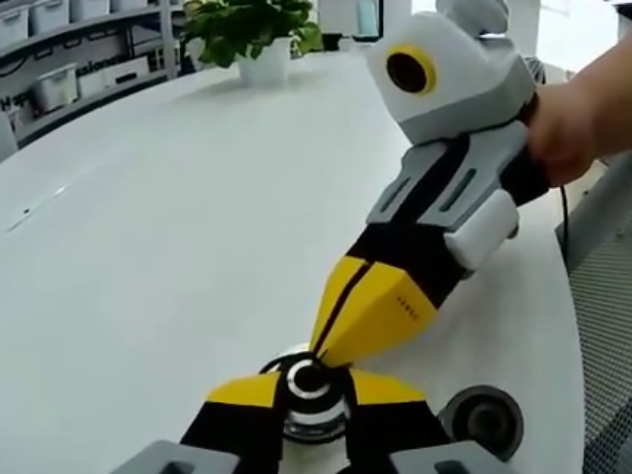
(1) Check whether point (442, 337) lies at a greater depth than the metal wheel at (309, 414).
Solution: yep
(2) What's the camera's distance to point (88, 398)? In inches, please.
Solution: 4.8in
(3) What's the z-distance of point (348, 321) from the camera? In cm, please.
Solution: 11.3cm
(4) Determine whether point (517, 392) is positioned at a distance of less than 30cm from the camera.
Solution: yep
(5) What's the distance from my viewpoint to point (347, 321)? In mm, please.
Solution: 114mm
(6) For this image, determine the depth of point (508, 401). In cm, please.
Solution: 10.5cm
